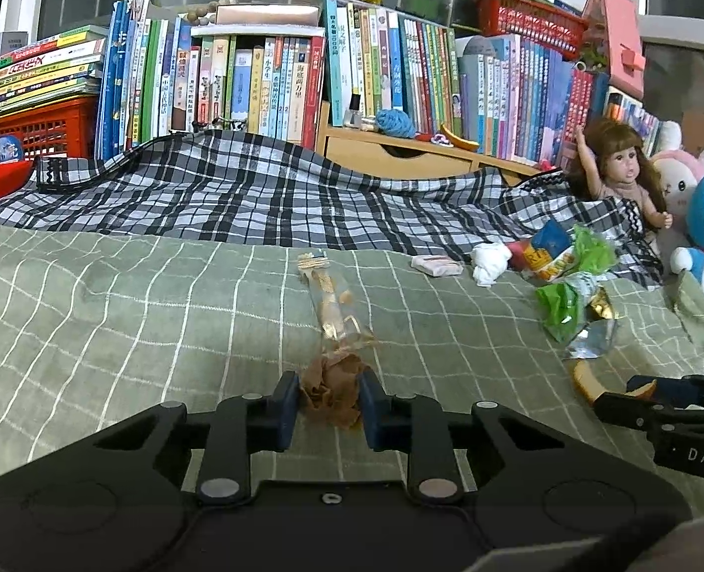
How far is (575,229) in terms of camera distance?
30.4 centimetres

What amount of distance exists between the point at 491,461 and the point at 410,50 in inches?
24.99

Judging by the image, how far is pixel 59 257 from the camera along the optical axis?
0.238m

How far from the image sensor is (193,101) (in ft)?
1.612

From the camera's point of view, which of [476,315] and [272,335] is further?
[476,315]

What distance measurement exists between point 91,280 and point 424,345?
24.2 centimetres

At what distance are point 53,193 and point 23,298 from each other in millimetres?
292

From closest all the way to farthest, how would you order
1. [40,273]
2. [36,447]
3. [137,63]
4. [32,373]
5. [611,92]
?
[36,447]
[32,373]
[40,273]
[137,63]
[611,92]

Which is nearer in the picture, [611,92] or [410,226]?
[410,226]

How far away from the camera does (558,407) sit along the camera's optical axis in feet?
0.680

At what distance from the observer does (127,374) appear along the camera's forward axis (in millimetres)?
175

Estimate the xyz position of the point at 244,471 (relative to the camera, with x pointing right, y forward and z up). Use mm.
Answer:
(-20, 63, -35)

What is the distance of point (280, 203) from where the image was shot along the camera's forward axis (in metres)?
0.447

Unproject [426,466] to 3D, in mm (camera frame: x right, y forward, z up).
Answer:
(15, 67, -36)

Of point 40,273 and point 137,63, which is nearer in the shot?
point 40,273

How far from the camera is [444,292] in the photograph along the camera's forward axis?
301 mm

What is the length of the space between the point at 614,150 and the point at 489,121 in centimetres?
22.0

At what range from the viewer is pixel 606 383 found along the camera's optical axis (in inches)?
9.30

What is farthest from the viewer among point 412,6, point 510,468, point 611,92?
point 412,6

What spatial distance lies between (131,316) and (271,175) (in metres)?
0.365

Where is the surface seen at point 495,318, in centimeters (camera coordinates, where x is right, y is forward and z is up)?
(11.4, 28.2, -2.5)

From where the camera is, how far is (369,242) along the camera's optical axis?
373 millimetres

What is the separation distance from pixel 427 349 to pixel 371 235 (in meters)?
0.175
